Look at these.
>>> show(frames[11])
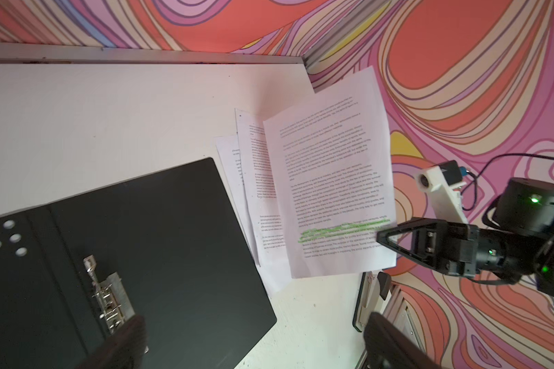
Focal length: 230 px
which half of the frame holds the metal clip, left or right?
left
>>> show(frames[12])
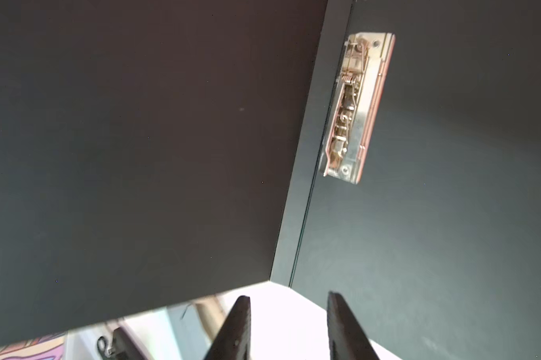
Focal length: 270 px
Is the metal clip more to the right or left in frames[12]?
right
